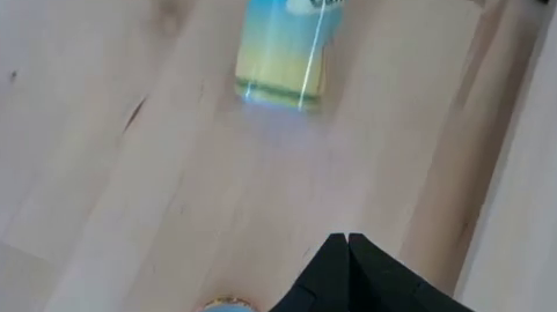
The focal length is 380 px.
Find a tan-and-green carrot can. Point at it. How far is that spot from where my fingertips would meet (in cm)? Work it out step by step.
Where the fingertips would meet: pixel (342, 251), depth ~ 10.9 cm
Tan-and-green carrot can: pixel (295, 9), depth ~ 24.7 cm
Ahead = object depth - fingertip depth = 24.7 - 10.9 = 13.8 cm
Right of the fingertips ~ -1.7 cm
Down from the fingertips ~ -13.7 cm
Total distance = sqrt(ahead**2 + right**2 + down**2) = sqrt(13.8**2 + (-1.7)**2 + (-13.7)**2) = 19.5 cm
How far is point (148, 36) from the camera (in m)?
0.29
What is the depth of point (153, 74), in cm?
29.3
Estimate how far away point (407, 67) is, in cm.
33.6
